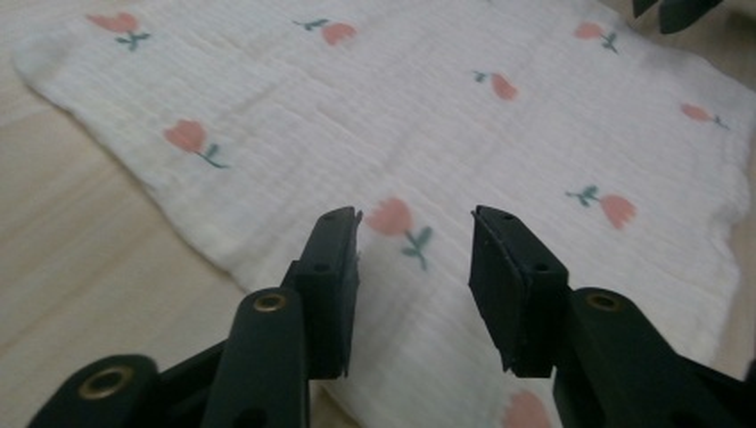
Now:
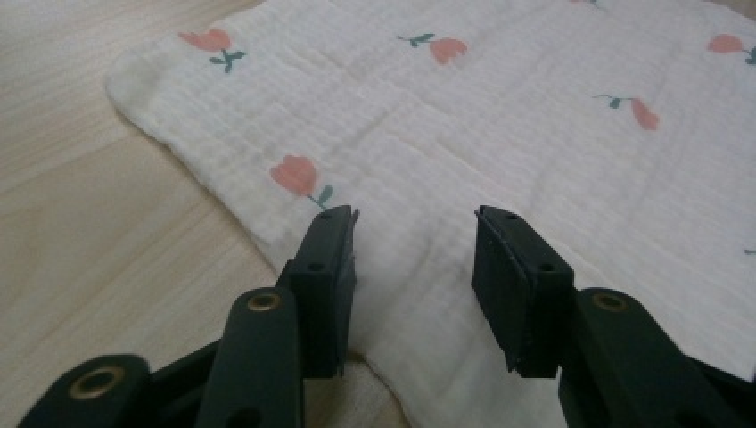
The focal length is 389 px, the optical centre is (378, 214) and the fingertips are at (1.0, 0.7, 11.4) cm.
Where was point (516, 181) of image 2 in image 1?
[381, 139]
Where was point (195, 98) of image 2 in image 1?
[99, 72]
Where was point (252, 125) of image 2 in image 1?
[150, 95]
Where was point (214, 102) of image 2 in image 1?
[117, 75]
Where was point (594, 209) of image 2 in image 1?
[446, 162]
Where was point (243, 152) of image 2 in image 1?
[140, 116]
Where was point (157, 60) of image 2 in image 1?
[65, 39]
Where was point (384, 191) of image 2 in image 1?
[264, 147]
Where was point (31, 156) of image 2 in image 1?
out of view
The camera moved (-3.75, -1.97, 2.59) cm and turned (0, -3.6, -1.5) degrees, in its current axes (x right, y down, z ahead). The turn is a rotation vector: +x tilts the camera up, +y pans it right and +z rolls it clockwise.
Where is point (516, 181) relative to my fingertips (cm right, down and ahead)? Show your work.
Same point in image 1: (381, 139)
Lens distortion: small
Without the rotation = (381, 139) rotated by (0, 3.6, 1.5) degrees = (407, 139)
Shift in x = 407 - 516 = -109 px
Pixels from centre = 407 - 378 = 29 px
Depth = (focal length * move right - pixels from centre * move ahead) / shift = (389 * (-3.75) - 29 * 2.59) / (-109) = (-1458.75 - 75.11) / (-109) = -1533.86 / (-109) = 14.1 cm
Right of the camera = (x - centre x) * depth / focal length = (516 - 378) * 14.1 / 389 = 5.0 cm
Down from the camera = (y - centre y) * depth / focal length = (181 - 214) * 14.1 / 389 = -1.2 cm
Offset = (right, down, depth) - fingertips = (5.0, -1.2, 14.1) - (1.0, 0.7, 11.4) = (4.0, -1.9, 2.7) cm
Between the fingers? no
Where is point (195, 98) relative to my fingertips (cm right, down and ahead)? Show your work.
Same point in image 1: (99, 72)
Lens distortion: small
Without the rotation = (99, 72) rotated by (0, 3.6, 1.5) degrees = (138, 71)
Shift in x = 138 - 195 = -57 px
Pixels from centre = 138 - 378 = -240 px
Depth = (focal length * move right - pixels from centre * move ahead) / shift = (389 * (-3.75) - (-240) * 2.59) / (-57) = (-1458.75 - (-621.6)) / (-57) = -837.15 / (-57) = 14.7 cm
Right of the camera = (x - centre x) * depth / focal length = (195 - 378) * 14.7 / 389 = -6.9 cm
Down from the camera = (y - centre y) * depth / focal length = (98 - 214) * 14.7 / 389 = -4.4 cm
Offset = (right, down, depth) - fingertips = (-6.9, -4.4, 14.7) - (1.0, 0.7, 11.4) = (-7.9, -5.1, 3.3) cm
Between the fingers? no
